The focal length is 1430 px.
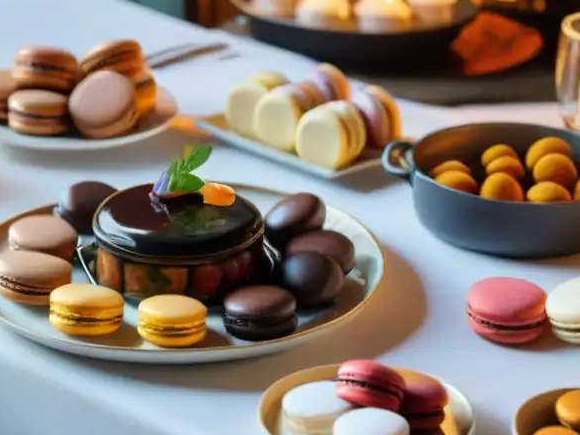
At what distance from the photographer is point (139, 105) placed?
5.35 feet

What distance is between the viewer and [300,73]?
6.15 ft

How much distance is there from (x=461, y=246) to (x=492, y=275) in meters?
0.06

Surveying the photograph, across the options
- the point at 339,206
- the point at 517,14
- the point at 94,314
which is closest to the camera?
the point at 94,314

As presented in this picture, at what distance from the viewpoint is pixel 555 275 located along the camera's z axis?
133 centimetres

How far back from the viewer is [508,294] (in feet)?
3.97

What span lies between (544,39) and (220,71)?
112cm

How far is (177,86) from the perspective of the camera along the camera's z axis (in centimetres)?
180

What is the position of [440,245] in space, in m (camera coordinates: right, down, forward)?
(0.15, 0.03, 1.40)

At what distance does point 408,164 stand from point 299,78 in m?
0.45

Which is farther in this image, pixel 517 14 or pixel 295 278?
pixel 517 14

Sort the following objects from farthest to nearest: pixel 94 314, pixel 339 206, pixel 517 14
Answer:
1. pixel 517 14
2. pixel 339 206
3. pixel 94 314

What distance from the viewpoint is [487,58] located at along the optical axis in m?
2.55

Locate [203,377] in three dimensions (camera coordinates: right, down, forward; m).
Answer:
(-0.07, 0.13, 1.15)

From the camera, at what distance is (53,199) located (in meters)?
1.49

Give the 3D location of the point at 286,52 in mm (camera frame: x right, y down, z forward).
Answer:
(-5, -223, 1935)

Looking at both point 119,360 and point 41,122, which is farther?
point 41,122

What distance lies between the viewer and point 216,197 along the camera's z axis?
49.6 inches

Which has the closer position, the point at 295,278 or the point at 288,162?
the point at 295,278

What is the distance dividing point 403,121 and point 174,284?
1.89 feet

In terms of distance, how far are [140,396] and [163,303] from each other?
0.27 feet

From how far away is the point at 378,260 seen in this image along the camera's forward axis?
130 centimetres

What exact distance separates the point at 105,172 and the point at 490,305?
0.53m
